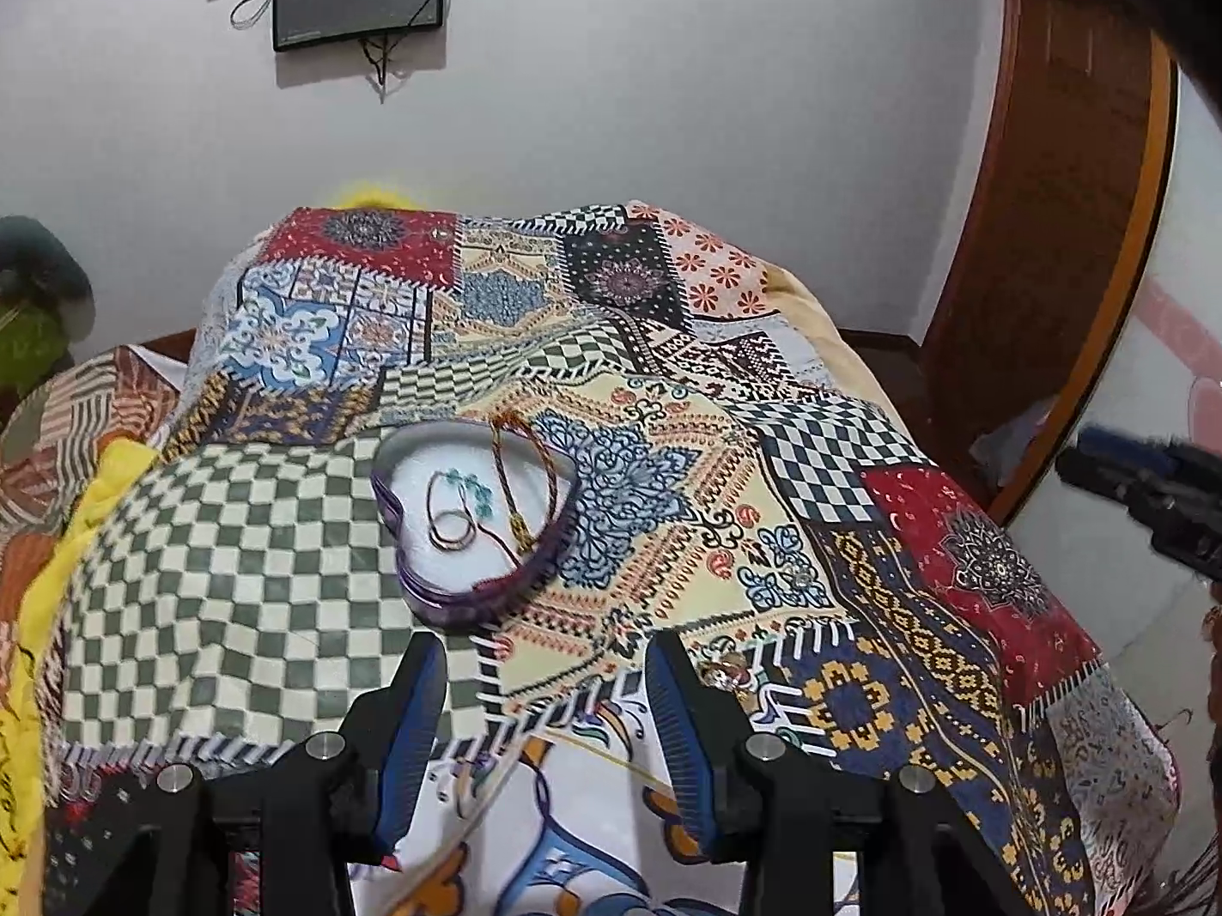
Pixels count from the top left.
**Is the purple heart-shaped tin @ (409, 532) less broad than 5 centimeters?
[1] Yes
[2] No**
[2] No

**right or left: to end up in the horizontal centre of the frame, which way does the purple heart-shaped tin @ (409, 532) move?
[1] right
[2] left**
[1] right

